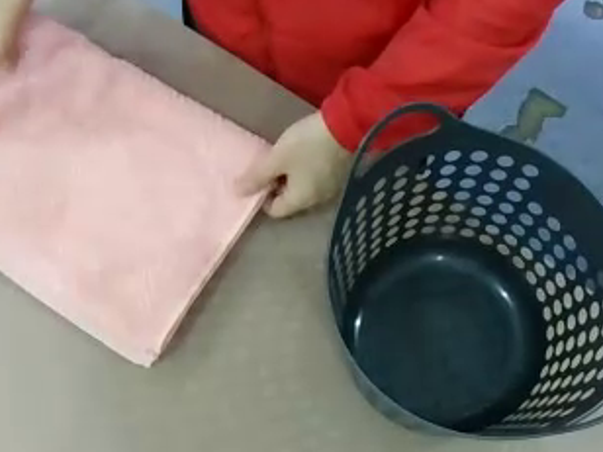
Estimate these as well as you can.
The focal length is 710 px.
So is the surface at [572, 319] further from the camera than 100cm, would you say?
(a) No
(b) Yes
a
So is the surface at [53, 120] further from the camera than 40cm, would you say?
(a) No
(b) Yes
b
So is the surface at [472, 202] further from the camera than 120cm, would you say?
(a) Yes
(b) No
b
